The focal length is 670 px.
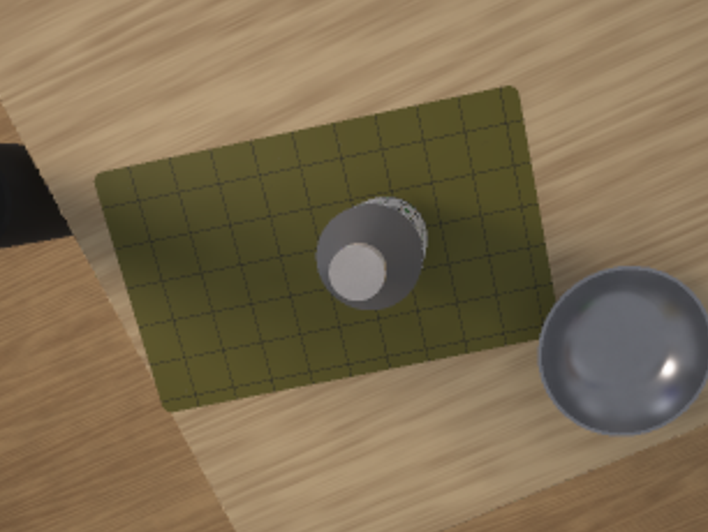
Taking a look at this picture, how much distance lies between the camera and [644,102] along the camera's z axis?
1.690 ft

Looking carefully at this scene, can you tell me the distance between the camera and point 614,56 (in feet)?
1.685

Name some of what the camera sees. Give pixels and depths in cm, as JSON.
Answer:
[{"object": "bowl", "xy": [625, 350], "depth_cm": 53.9}, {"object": "bottle", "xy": [364, 262], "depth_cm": 36.1}]

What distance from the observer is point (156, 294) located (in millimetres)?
591

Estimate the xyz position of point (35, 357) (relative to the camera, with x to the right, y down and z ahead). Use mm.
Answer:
(-657, 195, 1507)

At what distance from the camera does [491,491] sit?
0.578 m

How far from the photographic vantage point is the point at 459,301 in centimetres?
55.7

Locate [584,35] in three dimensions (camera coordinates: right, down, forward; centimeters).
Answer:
(18.1, -18.1, 51.5)

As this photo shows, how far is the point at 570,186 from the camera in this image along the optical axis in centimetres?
53.2

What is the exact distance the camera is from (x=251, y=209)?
569 millimetres

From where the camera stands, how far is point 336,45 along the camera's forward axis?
1.780 feet
